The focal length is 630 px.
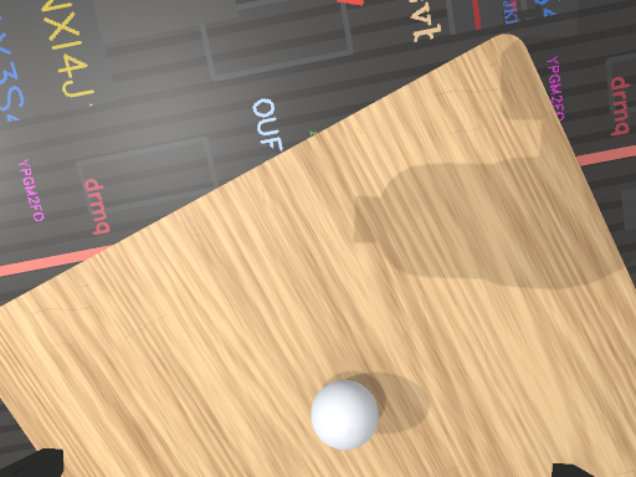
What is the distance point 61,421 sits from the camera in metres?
0.422

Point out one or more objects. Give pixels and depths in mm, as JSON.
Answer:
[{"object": "ball", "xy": [344, 415], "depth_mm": 380}]

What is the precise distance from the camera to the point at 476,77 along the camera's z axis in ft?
1.250

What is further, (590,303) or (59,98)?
(590,303)

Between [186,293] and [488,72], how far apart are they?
0.232m

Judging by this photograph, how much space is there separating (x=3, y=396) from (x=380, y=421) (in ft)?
0.826

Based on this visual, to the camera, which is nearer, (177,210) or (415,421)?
(177,210)

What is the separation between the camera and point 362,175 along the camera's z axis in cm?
39.2

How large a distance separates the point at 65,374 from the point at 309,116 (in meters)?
0.232

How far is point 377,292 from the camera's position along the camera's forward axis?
40.7cm

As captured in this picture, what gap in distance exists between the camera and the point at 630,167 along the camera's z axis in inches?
15.49

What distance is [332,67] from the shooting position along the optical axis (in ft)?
1.245

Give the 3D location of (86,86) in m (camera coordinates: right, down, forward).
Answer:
(-0.140, -0.092, 0.380)

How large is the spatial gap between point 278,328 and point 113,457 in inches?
5.73

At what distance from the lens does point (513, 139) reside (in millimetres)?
389

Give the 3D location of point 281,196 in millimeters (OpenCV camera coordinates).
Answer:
(-23, -26, 394)

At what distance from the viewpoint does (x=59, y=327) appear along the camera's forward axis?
40.9 cm
